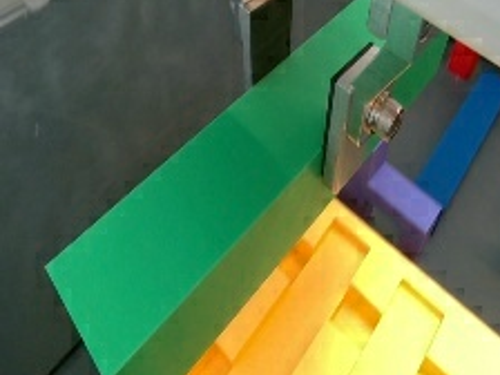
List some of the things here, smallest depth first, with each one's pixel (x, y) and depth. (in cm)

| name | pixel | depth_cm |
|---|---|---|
| purple block | [396, 195] | 32.6 |
| red block | [463, 61] | 49.7 |

